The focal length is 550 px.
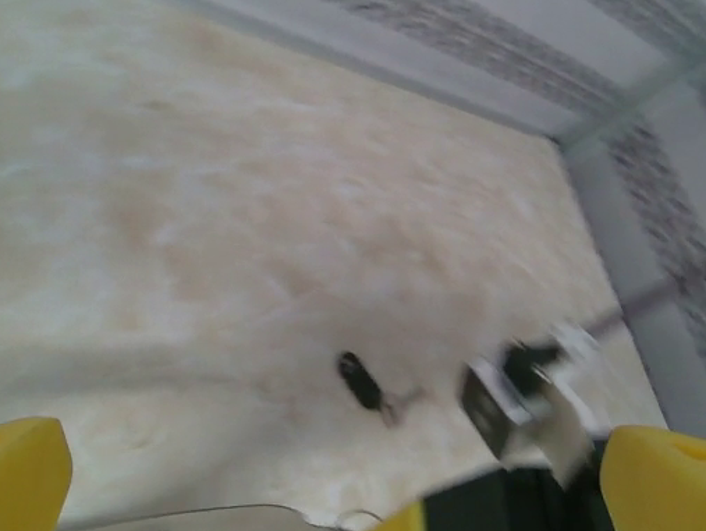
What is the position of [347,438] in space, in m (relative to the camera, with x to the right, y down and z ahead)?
(-0.004, 0.121, 0.388)

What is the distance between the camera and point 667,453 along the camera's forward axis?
0.268 ft

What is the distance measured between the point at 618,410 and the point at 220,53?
21.92 inches

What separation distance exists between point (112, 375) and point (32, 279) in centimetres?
7.1

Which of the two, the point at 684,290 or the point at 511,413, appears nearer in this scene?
the point at 511,413

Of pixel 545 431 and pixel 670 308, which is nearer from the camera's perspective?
pixel 545 431

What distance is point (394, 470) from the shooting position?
0.402 meters

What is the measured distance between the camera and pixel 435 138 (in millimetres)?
620

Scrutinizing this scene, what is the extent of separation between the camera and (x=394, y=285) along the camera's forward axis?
482 millimetres

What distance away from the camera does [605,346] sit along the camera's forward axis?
2.160 ft

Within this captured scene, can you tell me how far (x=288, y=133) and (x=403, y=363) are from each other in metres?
0.220

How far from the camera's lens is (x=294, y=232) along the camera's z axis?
0.436 m

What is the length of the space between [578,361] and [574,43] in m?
0.555

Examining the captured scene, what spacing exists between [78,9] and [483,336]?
44.1 centimetres

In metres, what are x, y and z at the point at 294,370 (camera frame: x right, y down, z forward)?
(-0.041, 0.073, 0.384)

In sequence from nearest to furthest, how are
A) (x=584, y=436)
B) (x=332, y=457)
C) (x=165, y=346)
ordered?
(x=584, y=436) < (x=165, y=346) < (x=332, y=457)

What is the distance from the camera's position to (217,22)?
19.01 inches

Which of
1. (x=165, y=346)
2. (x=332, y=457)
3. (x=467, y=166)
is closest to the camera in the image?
(x=165, y=346)

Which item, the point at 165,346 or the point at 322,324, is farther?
the point at 322,324

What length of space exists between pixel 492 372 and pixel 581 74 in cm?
61.4

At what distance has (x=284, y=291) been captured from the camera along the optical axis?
0.407 meters

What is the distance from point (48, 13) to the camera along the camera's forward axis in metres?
0.378

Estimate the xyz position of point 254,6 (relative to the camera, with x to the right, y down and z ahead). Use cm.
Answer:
(-9.6, -25.2, 52.1)
